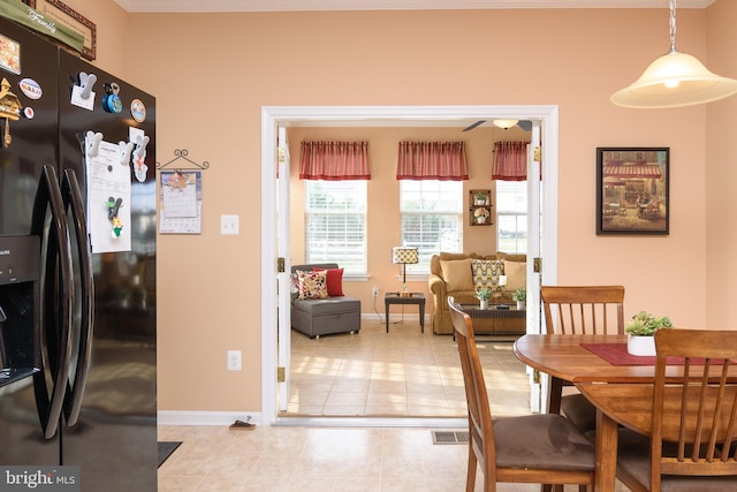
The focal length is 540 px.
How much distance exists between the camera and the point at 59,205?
1.38 meters

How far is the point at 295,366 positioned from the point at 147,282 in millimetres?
3238

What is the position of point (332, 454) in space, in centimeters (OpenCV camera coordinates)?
(-20, 117, 303)

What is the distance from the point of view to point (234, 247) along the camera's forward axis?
345cm

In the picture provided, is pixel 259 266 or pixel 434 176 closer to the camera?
pixel 259 266

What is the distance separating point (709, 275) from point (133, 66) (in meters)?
3.85

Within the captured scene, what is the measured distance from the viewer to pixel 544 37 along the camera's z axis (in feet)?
11.1

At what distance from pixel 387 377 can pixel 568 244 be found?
2.04 metres

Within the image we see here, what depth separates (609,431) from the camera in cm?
181

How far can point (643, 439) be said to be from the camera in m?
2.00

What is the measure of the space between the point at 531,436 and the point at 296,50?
2639 mm

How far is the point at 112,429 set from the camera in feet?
5.68

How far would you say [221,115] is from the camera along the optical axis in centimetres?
345

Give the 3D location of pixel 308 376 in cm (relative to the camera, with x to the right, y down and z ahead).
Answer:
(-53, 114, 472)

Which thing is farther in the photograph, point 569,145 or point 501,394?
point 501,394

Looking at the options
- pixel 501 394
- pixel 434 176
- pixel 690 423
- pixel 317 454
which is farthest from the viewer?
pixel 434 176

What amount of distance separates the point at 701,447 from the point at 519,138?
6309 mm

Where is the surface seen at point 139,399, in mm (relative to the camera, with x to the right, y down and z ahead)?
(-807, 541, 1906)

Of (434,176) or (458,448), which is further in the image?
(434,176)

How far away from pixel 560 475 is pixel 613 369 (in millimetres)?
419

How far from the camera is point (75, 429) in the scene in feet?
5.07

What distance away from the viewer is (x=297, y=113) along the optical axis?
3424 millimetres

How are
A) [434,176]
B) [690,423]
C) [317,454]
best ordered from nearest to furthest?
[690,423], [317,454], [434,176]
